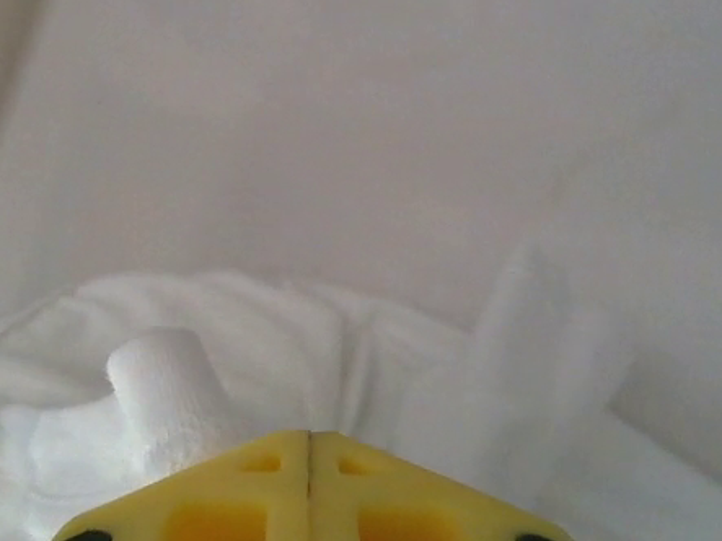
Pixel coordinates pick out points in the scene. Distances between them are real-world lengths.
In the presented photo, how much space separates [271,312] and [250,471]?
0.30m

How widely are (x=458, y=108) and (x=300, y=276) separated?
0.447ft

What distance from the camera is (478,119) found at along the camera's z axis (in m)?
0.36

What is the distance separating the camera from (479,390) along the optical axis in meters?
0.32

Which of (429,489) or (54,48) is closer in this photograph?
(429,489)

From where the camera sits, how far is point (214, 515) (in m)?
0.07

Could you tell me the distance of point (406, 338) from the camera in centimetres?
35.3

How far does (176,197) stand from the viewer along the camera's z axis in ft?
1.51

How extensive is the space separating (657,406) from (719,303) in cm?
5.1

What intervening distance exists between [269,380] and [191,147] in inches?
8.05

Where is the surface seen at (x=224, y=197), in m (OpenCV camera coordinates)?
(-0.095, -0.051, 0.438)

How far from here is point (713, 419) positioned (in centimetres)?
28.1

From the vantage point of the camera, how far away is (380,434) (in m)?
0.34

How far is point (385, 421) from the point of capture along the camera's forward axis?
0.34 m

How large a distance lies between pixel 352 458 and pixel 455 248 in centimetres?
27.3

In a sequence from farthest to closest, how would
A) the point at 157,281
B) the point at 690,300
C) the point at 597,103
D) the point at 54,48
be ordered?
1. the point at 54,48
2. the point at 157,281
3. the point at 597,103
4. the point at 690,300

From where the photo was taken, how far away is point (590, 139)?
327 millimetres

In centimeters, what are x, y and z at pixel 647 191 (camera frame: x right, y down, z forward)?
(13.4, -3.7, 31.0)

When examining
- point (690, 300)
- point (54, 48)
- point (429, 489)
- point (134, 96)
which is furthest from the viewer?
point (54, 48)

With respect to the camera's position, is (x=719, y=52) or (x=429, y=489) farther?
(x=719, y=52)

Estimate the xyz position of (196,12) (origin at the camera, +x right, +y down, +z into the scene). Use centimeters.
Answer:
(-13.2, -20.8, 49.5)

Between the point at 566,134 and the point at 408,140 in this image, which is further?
the point at 408,140

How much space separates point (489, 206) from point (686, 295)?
3.99 inches
